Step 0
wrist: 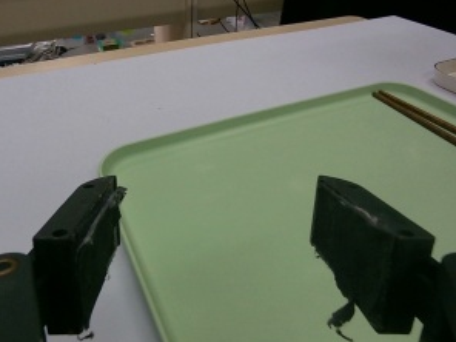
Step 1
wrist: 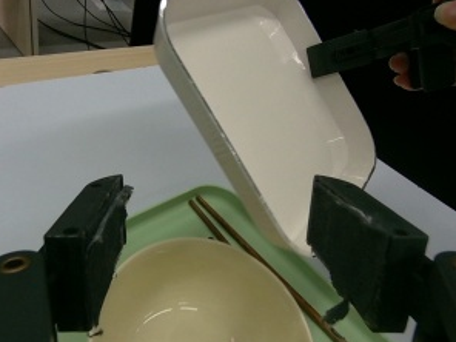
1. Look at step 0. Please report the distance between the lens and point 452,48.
I'd say 57.1 centimeters.
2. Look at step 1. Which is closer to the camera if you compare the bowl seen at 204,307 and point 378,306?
Point 378,306, it seems.
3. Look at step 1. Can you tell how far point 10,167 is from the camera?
Close to 27.6 centimeters.
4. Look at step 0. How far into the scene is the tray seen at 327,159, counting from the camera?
Estimated at 32.1 centimeters.
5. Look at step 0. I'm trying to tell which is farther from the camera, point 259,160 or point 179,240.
Farther: point 259,160
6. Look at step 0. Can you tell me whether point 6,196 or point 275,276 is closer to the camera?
The closer one is point 275,276.
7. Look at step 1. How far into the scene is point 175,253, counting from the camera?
The camera is 21.7 centimeters from point 175,253.
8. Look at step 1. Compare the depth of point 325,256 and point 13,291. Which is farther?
Point 325,256 is the farther one.
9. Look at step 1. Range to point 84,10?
Roughly 209.2 centimeters.
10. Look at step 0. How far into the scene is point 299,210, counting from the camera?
Approximately 26.8 centimeters.
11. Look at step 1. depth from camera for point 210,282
Approximately 23.6 centimeters.
